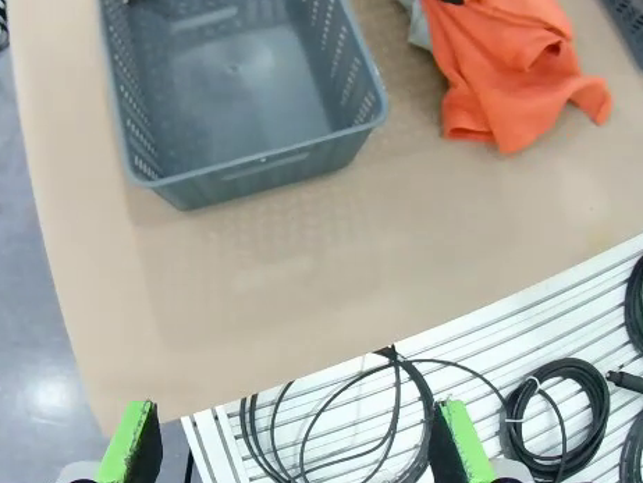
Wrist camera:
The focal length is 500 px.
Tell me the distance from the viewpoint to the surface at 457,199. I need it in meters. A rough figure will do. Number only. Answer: 0.53
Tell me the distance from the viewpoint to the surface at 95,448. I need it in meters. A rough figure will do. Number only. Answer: 1.27
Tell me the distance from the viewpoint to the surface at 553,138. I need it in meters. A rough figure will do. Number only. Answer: 0.55
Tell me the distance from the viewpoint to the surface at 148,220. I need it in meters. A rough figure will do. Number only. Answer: 0.50
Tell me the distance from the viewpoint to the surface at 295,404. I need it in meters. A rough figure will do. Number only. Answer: 0.62
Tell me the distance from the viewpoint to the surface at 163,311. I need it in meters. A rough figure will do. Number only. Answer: 0.49
